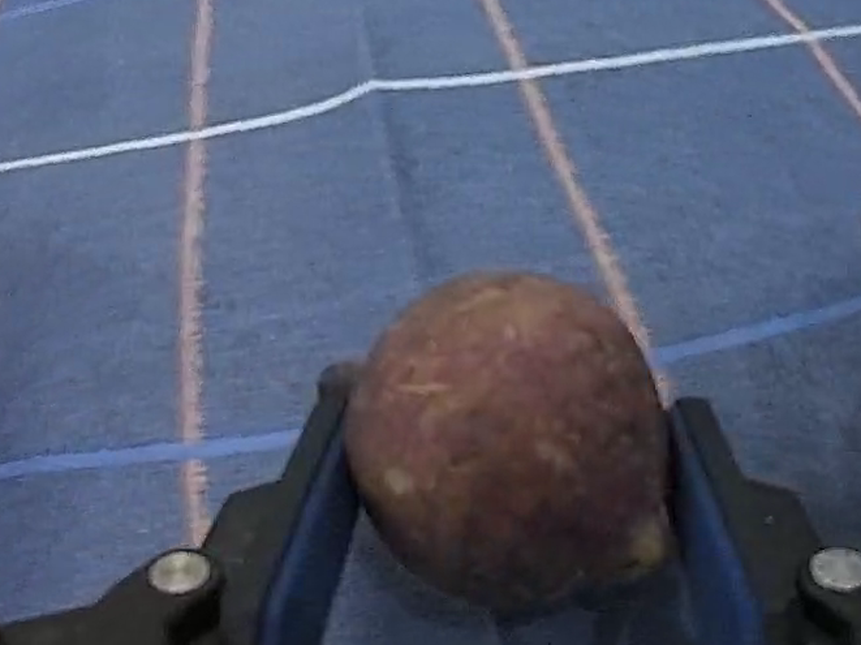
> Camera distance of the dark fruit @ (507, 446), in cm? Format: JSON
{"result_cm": 9.0}
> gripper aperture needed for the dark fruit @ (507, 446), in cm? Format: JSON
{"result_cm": 4.1}
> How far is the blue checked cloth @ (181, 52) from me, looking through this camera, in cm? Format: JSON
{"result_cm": 22.1}
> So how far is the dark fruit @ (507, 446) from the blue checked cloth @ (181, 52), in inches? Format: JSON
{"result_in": 7.1}
